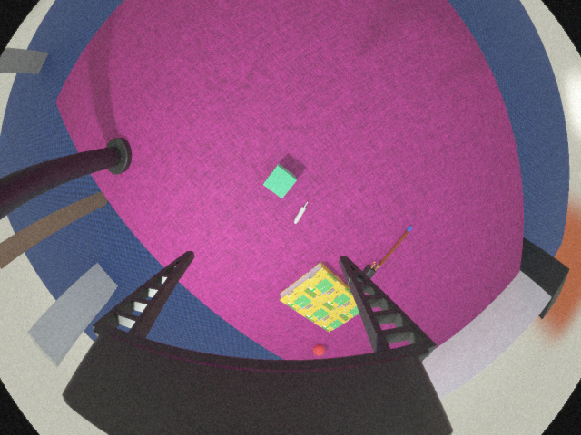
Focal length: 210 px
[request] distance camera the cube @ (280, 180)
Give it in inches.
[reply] 14.3in
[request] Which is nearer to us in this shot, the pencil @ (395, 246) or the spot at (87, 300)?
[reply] The pencil @ (395, 246)
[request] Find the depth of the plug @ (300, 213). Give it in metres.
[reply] 0.421m
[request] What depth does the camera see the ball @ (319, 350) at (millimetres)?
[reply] 563mm
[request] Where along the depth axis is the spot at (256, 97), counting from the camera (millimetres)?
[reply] 345mm
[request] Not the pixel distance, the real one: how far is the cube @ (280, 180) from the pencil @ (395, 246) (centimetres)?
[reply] 32.1cm
